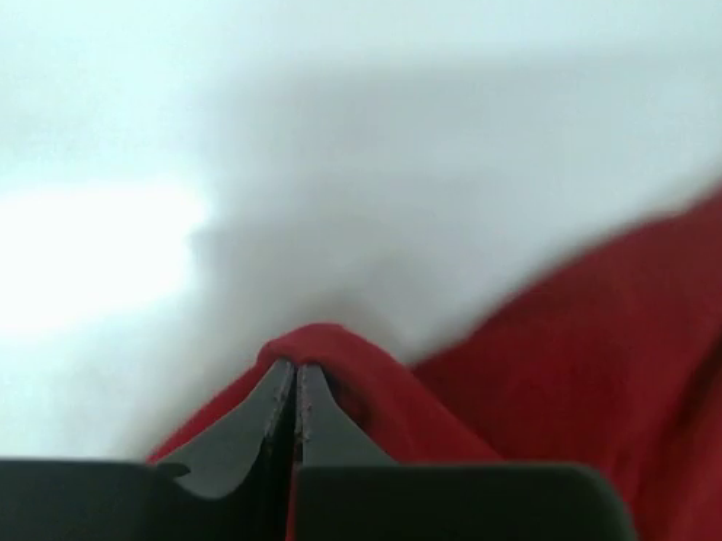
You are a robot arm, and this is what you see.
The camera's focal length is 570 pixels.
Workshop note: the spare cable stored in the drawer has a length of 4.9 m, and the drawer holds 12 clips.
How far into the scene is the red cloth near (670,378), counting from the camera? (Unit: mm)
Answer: 256
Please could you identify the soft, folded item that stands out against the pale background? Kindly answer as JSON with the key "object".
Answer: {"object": "red cloth"}
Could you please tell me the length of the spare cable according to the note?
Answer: 4.9 m
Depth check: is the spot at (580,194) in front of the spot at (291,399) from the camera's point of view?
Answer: no
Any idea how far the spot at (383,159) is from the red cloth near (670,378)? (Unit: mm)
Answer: 157
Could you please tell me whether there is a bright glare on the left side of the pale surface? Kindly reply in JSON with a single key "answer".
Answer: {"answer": "yes"}
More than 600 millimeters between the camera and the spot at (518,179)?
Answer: no
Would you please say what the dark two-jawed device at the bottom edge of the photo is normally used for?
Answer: Gripping and holding objects
